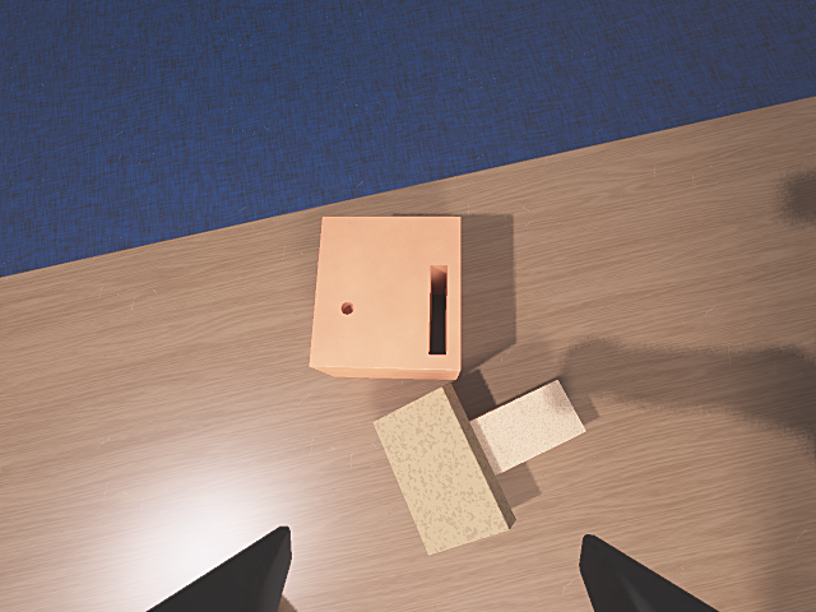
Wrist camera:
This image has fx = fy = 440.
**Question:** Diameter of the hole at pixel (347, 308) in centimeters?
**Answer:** 1.0 centimeters

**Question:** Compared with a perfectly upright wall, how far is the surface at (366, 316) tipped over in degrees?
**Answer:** 90 degrees

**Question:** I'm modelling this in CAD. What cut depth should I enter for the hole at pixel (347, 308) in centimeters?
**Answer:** 1.0 centimeters

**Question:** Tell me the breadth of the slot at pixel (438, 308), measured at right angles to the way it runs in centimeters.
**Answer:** 1.3 centimeters

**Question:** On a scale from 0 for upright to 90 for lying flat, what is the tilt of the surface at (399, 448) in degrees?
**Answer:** 62 degrees

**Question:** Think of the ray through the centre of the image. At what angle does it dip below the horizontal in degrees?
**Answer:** 75 degrees

